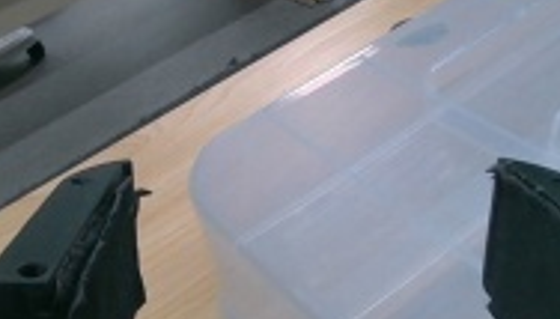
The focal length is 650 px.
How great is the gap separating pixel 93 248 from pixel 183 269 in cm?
35.1

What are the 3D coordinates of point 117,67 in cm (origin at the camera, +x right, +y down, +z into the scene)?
(-45.9, -25.9, 180.3)

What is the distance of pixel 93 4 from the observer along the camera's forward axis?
2127mm

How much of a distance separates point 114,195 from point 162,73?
1.70 metres

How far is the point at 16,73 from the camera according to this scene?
188.2 cm

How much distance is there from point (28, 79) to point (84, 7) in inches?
15.79

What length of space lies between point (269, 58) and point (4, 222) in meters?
0.27

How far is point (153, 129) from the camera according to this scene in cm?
54.7

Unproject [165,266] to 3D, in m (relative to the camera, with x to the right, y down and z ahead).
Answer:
(-0.077, 0.072, 0.429)

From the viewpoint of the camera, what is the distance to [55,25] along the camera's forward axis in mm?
2066

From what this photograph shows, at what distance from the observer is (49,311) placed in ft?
0.22

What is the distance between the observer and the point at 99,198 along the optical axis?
87mm

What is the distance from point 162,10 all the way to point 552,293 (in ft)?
6.63

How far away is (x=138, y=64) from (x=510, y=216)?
1781mm

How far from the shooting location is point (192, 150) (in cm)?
51.8

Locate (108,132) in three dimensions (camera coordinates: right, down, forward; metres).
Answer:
(-0.427, -0.066, 1.588)

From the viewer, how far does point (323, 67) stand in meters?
0.57

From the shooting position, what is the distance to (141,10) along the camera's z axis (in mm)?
2033
